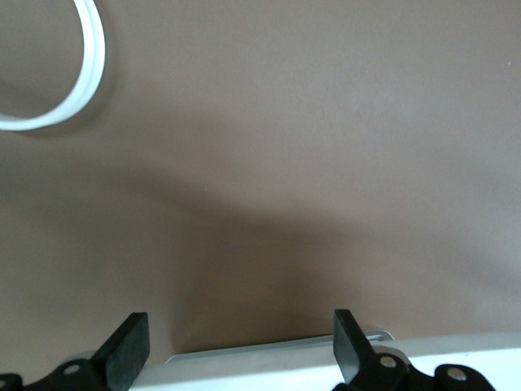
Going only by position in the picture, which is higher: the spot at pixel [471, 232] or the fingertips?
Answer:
The spot at pixel [471, 232]
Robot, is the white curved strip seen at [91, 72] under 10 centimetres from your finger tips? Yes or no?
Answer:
No
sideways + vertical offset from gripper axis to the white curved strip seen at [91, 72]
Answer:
13.9 centimetres to the left; 16.2 centimetres up
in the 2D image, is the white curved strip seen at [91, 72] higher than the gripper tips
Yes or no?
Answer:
Yes
